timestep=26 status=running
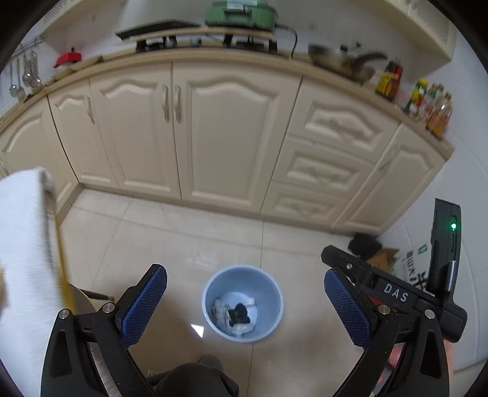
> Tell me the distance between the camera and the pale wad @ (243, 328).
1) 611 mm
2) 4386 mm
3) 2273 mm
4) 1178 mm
1
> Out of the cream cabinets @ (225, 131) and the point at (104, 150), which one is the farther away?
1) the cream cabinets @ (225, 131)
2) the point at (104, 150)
2
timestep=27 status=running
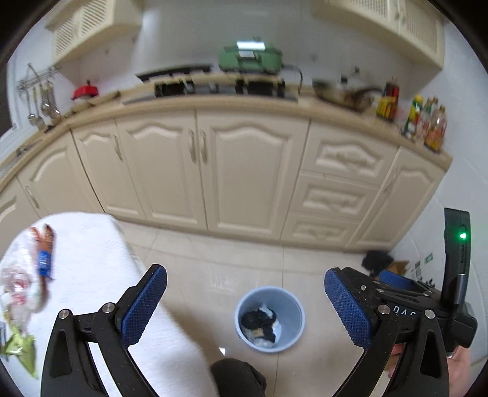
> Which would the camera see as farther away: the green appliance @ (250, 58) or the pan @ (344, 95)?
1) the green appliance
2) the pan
2
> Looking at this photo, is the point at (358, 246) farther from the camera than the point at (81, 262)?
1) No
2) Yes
2
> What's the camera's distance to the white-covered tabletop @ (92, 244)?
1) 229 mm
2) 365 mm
1
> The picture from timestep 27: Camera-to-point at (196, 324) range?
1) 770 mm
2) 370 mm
1
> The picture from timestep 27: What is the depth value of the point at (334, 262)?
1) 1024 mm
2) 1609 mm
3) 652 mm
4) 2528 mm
1
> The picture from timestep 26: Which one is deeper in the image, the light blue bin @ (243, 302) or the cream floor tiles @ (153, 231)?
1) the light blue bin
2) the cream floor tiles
2
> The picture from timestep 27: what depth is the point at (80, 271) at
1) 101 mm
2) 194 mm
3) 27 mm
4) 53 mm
2
